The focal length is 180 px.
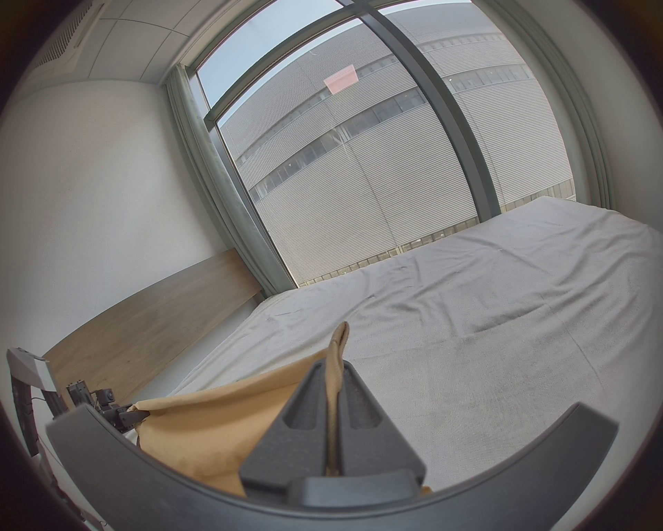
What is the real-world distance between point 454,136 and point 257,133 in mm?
1287

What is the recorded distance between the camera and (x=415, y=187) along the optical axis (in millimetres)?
920

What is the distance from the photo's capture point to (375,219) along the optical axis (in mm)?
1047

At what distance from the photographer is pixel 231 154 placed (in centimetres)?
119.2

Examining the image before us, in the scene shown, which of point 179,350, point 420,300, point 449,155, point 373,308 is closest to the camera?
point 420,300

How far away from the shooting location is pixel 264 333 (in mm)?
765

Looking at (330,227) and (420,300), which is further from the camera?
(330,227)

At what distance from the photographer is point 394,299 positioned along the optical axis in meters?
0.545

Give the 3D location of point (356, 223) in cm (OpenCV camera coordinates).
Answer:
(15.8, -26.2, 109.1)

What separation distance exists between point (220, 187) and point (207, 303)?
77.4 centimetres

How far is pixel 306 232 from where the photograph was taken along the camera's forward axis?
121.2cm

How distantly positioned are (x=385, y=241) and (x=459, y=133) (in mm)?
733

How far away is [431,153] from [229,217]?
136.4 centimetres

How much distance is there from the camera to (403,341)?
371 millimetres

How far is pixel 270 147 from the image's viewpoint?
1089 millimetres

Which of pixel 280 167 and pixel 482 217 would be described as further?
pixel 280 167

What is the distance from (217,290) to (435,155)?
1.553 metres

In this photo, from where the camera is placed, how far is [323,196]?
1098mm

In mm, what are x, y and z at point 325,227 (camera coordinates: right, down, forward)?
(-35, -252, 1162)

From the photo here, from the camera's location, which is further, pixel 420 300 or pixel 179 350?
pixel 179 350

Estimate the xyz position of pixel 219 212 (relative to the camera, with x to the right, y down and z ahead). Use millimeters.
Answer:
(-818, -396, 1157)

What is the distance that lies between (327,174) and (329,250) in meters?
0.497

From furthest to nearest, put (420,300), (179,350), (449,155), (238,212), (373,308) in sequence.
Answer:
1. (238,212)
2. (449,155)
3. (179,350)
4. (373,308)
5. (420,300)
